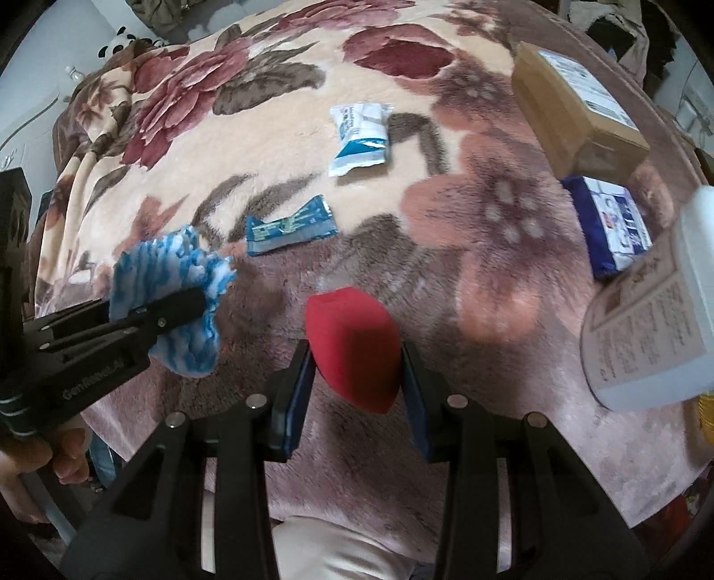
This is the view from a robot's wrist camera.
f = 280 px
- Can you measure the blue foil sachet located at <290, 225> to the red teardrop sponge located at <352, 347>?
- The distance is about 14.3 cm.
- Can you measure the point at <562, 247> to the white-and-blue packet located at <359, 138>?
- The distance is about 18.9 cm.
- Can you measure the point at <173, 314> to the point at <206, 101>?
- The distance is about 54.5 cm.
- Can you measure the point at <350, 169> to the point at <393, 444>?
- The distance is about 21.7 cm.
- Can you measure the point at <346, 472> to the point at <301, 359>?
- The distance is about 11.9 cm.
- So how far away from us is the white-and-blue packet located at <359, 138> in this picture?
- Its depth is about 21.2 cm.
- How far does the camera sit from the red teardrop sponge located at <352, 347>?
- Roughly 10.0 cm.
